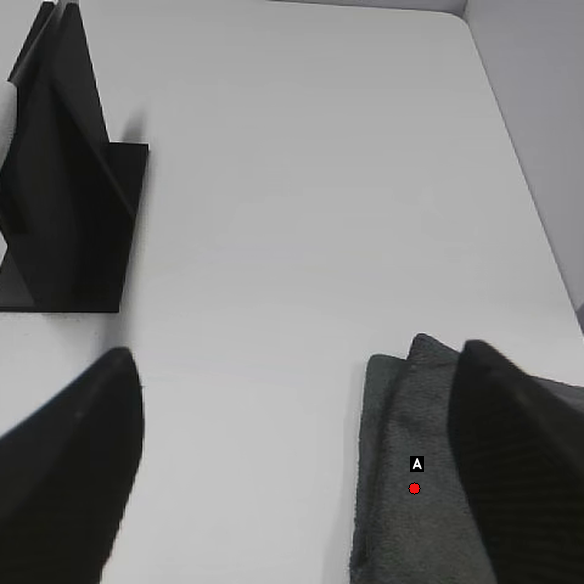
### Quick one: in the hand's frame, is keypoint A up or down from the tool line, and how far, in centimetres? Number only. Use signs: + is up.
-16.1

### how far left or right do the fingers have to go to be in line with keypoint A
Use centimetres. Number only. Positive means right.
+6.1

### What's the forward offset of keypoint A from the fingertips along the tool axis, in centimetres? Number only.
13.7

